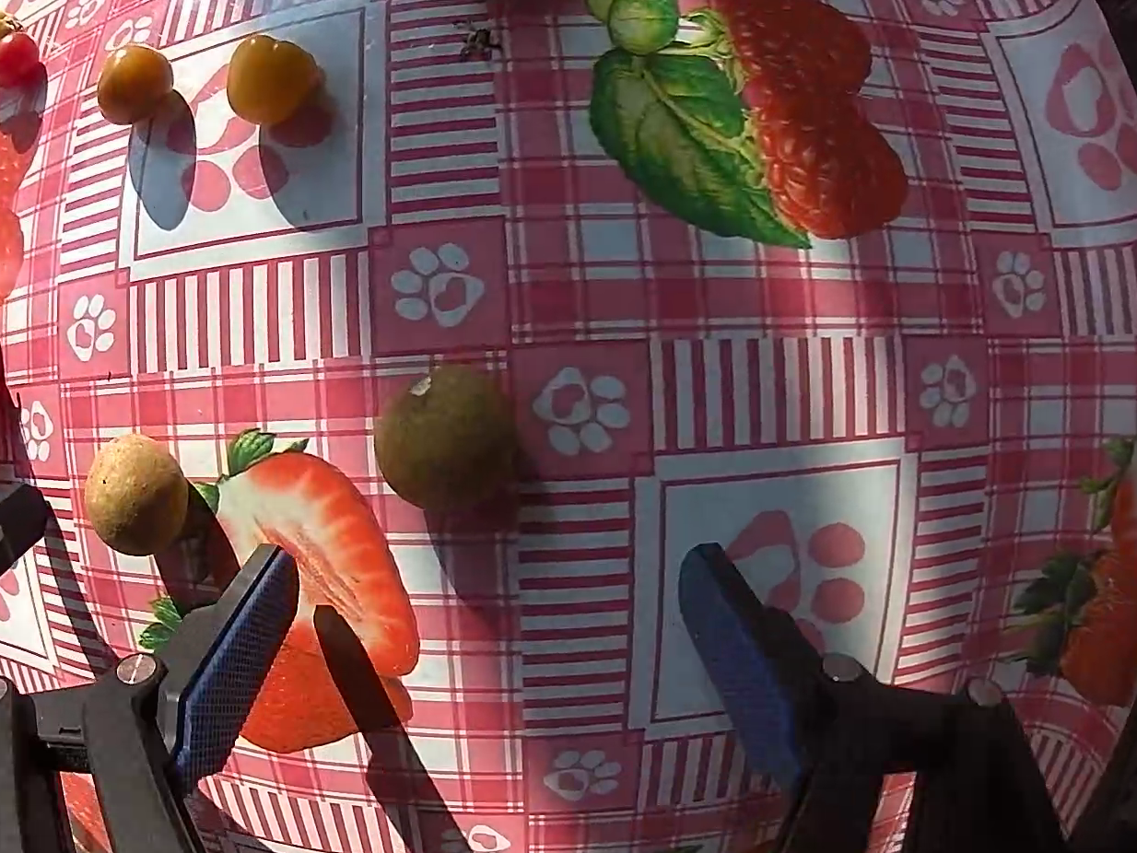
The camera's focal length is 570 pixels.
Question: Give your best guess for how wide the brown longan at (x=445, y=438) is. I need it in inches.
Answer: 1.0 in

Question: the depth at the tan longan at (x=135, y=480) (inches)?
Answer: 4.1 in

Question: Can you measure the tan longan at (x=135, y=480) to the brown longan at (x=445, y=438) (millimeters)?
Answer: 70 mm

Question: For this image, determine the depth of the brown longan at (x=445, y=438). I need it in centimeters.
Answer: 9.7 cm

